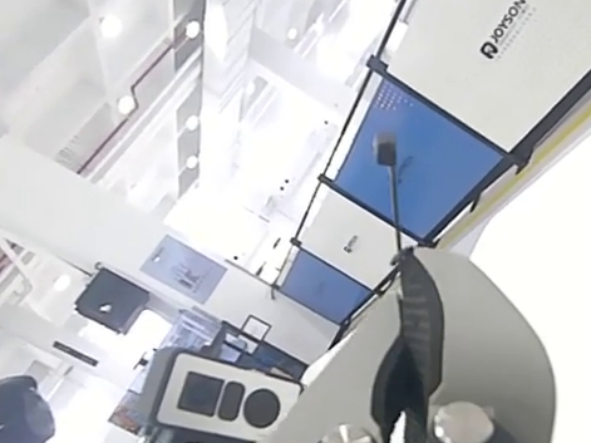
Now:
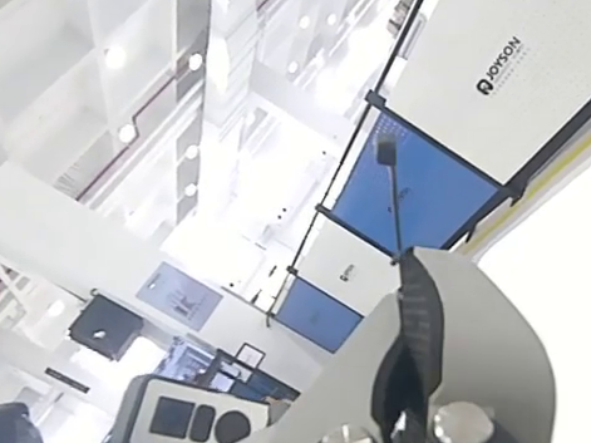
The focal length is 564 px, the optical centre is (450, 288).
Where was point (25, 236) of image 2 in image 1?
[28, 210]
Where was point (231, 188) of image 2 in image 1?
[233, 160]
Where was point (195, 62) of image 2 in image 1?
[192, 29]
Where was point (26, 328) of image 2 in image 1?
[33, 302]
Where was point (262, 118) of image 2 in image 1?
[263, 87]
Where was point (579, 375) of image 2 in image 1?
[583, 345]
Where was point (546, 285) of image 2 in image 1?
[550, 253]
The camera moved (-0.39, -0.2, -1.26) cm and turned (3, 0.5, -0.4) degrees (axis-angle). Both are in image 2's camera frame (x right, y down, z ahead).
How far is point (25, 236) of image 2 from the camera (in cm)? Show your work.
Same point in image 1: (28, 210)
Lens distortion: small
With the camera's turn undone = (28, 210) rotated by (-3, -0.5, 0.4) degrees = (23, 237)
Parallax in x = 23 − 25 = -2 px, too small to triangulate
Depth ≈ 331.9 cm
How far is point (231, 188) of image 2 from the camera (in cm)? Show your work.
Same point in image 1: (233, 160)
Lens distortion: small
With the camera's turn undone = (233, 160) rotated by (-3, -0.5, 0.4) degrees = (230, 189)
Parallax in x = 230 − 231 = -1 px, too small to triangulate
Depth ≈ 556.9 cm
